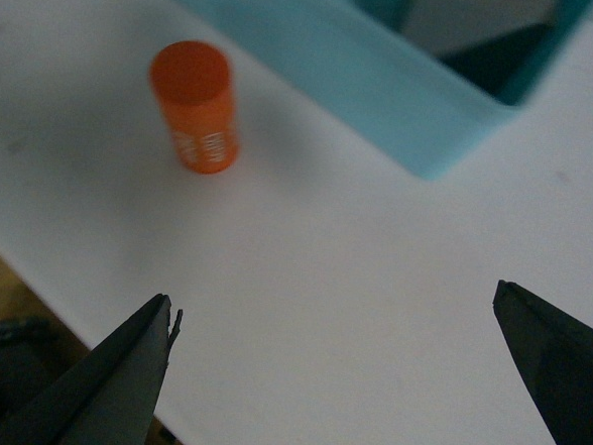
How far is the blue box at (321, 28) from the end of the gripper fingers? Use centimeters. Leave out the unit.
18.5
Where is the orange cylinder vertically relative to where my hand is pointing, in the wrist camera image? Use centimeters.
up: 2.1
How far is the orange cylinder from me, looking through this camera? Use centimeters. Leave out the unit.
22.4
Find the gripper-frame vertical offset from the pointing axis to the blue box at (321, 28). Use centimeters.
up: 4.3
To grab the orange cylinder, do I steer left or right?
left
